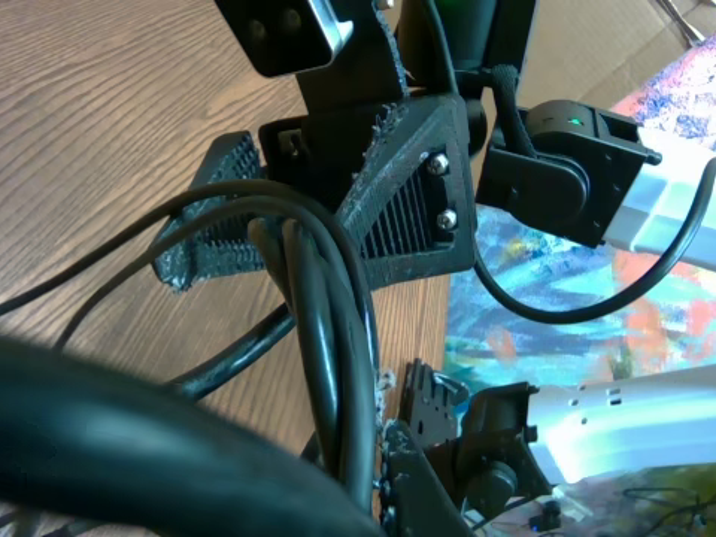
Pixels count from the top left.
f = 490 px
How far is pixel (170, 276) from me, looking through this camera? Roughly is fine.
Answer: About 0.18 m
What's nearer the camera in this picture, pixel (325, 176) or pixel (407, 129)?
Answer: Pixel (407, 129)
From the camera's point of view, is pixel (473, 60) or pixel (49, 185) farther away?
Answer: Pixel (49, 185)
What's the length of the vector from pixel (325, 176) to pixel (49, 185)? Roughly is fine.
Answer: About 0.31 m
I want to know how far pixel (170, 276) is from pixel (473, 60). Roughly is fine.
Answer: About 0.18 m
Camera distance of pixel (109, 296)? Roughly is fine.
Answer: About 0.40 m
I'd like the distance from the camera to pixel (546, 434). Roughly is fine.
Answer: About 0.36 m
